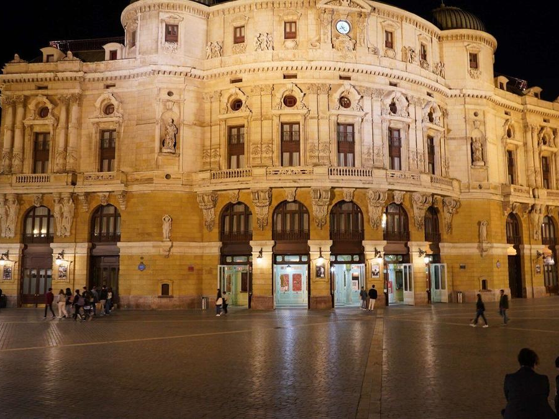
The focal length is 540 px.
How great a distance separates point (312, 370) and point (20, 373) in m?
8.71

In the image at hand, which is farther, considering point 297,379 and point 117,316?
point 117,316

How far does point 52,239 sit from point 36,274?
10.0ft

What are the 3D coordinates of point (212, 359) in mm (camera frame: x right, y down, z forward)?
(-2310, 5156, 18612)

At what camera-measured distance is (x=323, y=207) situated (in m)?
39.6

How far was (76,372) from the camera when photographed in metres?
16.6

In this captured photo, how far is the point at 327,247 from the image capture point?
3962cm

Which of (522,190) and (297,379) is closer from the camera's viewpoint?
(297,379)

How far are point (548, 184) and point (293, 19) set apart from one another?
106ft

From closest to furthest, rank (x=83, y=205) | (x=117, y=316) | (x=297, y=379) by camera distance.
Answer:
(x=297, y=379) → (x=117, y=316) → (x=83, y=205)

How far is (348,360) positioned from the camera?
17.9 m

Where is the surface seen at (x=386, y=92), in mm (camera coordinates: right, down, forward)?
(8629, -9502, 43020)

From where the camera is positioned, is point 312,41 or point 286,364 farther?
point 312,41

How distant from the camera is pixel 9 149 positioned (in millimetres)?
45421

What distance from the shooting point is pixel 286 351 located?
785 inches

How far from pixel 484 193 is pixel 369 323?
897 inches

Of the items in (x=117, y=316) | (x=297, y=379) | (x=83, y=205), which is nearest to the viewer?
(x=297, y=379)

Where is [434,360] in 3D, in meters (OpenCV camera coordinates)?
(5.13, 5.00, 17.51)

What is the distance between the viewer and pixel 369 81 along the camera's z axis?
1669 inches

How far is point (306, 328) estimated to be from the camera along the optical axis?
27527 millimetres

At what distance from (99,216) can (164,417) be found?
34.6 meters

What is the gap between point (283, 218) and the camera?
40.7 metres

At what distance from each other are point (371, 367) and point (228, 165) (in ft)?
93.9
